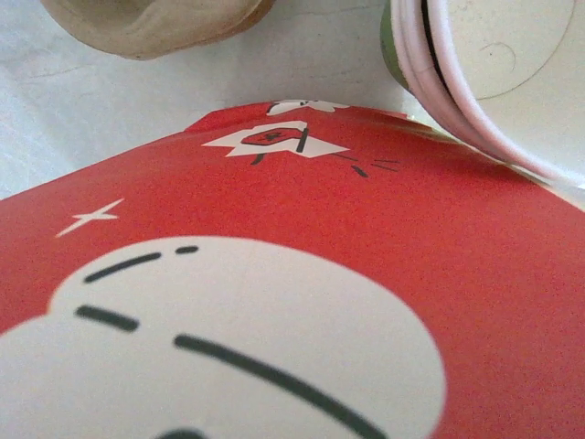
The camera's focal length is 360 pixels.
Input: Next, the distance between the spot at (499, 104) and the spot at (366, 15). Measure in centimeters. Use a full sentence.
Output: The spot at (499, 104) and the spot at (366, 15) sit about 8.9 cm from each other.
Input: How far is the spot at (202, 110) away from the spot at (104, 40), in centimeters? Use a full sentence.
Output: A straight line from the spot at (202, 110) to the spot at (104, 40) would be 7.0 cm long.
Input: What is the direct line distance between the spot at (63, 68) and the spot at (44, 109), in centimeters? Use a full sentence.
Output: The distance of the spot at (63, 68) from the spot at (44, 109) is about 3.0 cm.
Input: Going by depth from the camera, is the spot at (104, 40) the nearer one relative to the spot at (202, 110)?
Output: Yes.
